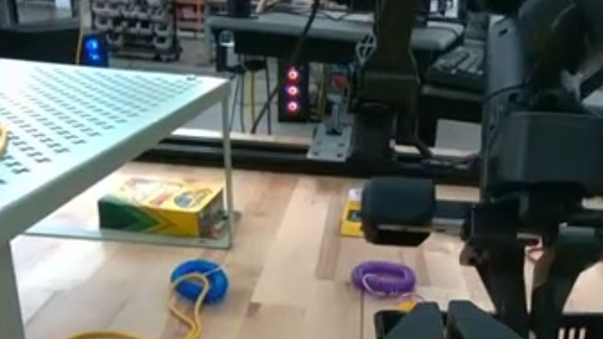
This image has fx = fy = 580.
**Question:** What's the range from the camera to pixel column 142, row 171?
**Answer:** 760 millimeters

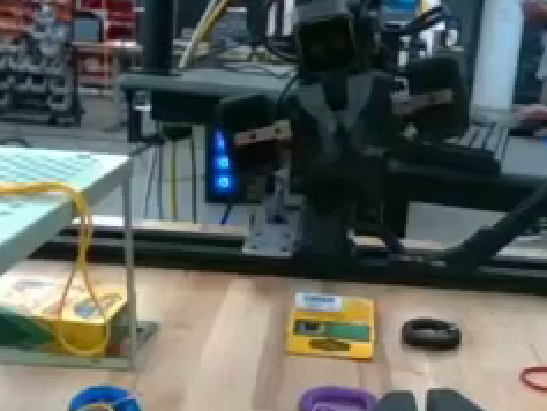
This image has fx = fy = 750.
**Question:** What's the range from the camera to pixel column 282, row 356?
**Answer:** 582 millimeters

